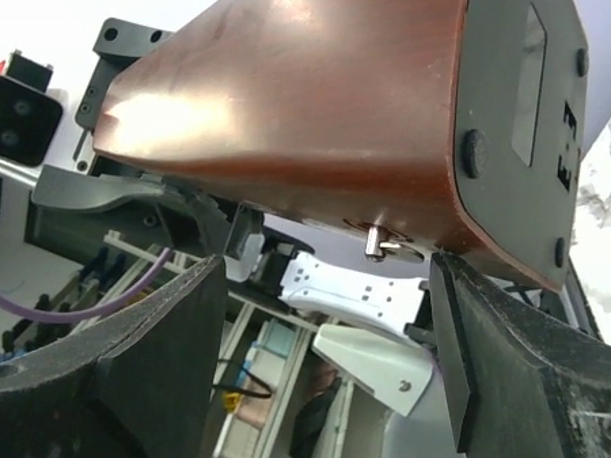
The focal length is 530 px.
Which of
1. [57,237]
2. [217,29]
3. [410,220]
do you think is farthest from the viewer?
[57,237]

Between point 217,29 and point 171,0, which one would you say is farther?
point 171,0

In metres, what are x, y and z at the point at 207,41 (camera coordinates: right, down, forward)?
(-0.032, -0.062, 0.176)

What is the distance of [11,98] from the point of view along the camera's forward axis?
293 millimetres

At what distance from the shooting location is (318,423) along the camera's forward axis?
2.68 m

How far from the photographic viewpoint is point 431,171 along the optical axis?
96 millimetres

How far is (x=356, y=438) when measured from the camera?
252.1 centimetres

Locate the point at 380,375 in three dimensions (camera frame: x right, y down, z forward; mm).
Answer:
(130, 250, 917)

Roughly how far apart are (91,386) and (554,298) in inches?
22.91

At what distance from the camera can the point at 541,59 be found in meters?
0.13

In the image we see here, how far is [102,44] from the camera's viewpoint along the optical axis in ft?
0.94

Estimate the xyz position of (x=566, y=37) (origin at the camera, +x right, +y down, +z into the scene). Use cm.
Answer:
(8.0, -5.9, 15.3)

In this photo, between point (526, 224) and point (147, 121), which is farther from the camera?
point (147, 121)

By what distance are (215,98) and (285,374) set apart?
8.643 feet

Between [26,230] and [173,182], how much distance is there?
3337mm

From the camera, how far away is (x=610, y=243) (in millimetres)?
516

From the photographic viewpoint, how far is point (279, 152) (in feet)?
0.42

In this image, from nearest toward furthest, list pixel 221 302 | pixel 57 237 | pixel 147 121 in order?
pixel 221 302 → pixel 147 121 → pixel 57 237

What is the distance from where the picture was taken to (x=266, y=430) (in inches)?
94.49

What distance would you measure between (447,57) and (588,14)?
0.65m

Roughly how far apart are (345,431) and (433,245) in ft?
8.41

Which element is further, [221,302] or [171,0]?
[171,0]

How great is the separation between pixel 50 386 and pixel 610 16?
2.371ft
